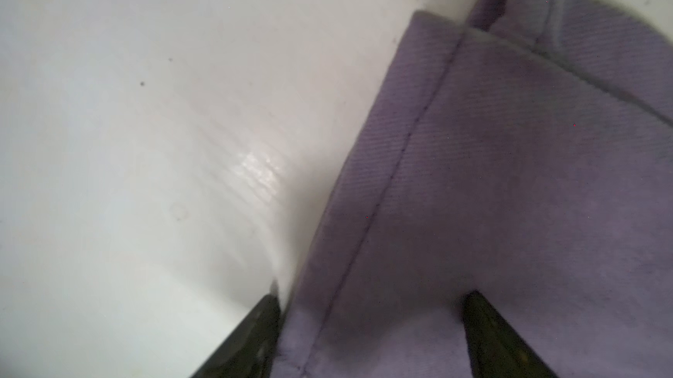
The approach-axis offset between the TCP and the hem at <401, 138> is 0.3 inches.
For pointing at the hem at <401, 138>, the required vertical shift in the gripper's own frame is up.
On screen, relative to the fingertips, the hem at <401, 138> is higher.
